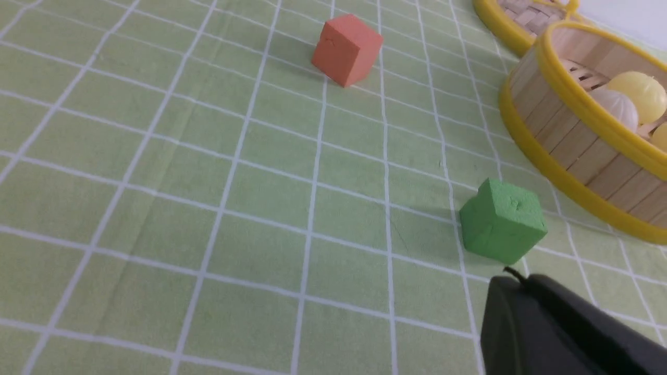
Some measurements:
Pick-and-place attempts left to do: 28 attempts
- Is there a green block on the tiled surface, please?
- Yes, there is.
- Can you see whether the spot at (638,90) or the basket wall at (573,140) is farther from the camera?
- The spot at (638,90).
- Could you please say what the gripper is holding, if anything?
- It doesn't appear to be holding anything.
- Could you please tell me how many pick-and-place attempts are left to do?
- There are 28 attempts left to do.
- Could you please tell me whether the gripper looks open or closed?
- It looks closed or nearly closed.
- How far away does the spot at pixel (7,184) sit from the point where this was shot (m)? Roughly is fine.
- 0.20 metres.
